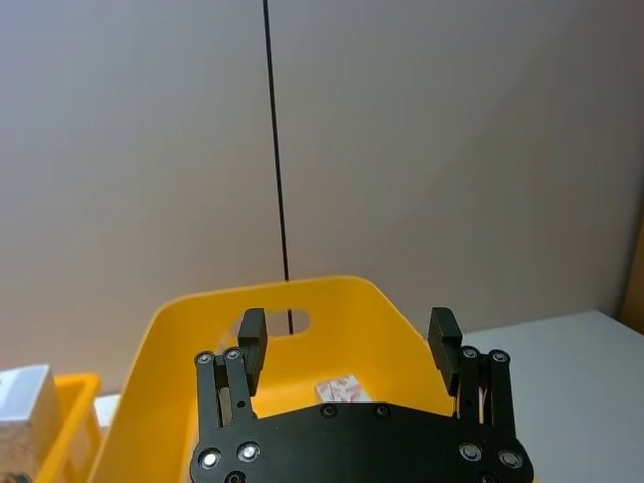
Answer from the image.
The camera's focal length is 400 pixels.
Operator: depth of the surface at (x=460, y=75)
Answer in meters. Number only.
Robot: 0.395
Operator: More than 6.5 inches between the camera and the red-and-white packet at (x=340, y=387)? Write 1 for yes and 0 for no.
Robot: 1
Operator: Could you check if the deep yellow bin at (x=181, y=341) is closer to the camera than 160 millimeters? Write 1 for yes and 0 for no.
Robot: 0
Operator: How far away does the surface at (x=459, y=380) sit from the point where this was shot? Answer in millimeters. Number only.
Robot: 141
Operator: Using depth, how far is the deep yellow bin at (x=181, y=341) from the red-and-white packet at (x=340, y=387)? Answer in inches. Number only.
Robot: 6.4
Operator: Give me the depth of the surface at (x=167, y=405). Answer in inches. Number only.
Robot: 12.9
